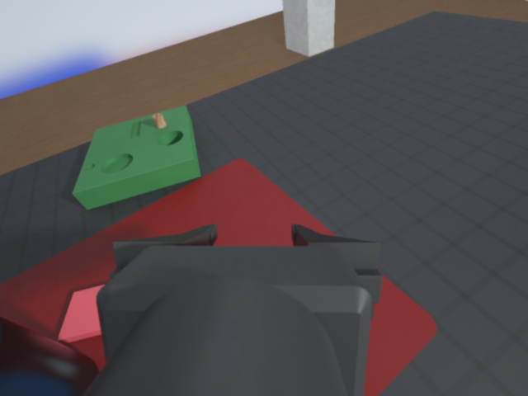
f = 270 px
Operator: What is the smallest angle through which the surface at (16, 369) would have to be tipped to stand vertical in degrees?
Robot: 0 deg
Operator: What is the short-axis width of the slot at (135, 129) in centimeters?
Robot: 1.5 cm
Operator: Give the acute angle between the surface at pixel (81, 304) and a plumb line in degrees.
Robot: 90 deg
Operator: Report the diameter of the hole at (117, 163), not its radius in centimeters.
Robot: 4.7 cm
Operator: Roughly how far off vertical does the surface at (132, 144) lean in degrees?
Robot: 90 deg
